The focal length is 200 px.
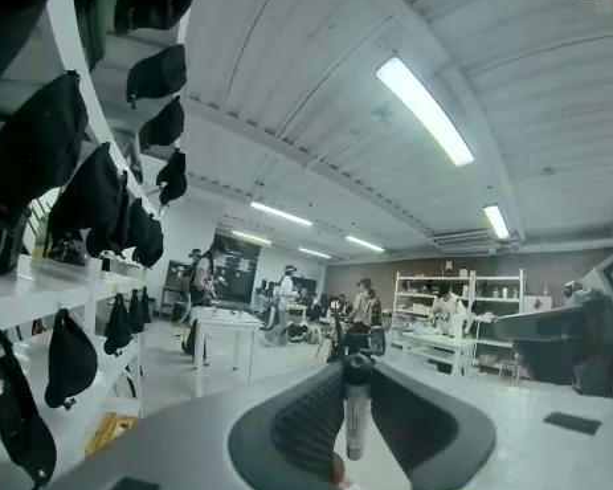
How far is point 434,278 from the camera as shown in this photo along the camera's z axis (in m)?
3.908

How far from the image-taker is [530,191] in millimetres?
1656

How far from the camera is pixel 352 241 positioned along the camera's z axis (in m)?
5.032

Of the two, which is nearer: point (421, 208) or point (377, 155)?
point (377, 155)

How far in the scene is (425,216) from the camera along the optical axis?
339.0cm

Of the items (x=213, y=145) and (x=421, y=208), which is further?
(x=421, y=208)

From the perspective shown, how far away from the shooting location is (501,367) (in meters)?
1.942

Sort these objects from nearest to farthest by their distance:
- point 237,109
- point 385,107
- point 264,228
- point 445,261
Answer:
1. point 385,107
2. point 237,109
3. point 445,261
4. point 264,228

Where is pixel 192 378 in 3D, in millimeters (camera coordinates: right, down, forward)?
(-1308, 1382, 1835)

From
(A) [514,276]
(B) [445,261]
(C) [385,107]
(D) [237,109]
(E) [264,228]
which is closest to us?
(C) [385,107]

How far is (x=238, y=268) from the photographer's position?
5.070 metres

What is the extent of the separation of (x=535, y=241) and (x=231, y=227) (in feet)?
22.559

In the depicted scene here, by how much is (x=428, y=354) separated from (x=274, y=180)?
11.469 ft

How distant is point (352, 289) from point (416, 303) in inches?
69.62

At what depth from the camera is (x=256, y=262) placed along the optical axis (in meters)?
5.271

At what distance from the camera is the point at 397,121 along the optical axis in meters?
1.710

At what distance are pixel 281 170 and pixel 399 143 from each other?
1.799m

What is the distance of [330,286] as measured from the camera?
5.677m

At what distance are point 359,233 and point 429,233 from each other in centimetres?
171.3

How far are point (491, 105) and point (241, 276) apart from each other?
17.987ft

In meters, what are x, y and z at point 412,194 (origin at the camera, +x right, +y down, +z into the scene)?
(1.631, -0.847, 2.833)

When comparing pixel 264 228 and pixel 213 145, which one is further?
pixel 264 228

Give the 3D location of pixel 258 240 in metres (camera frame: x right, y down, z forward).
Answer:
(-1.243, -0.128, 5.302)
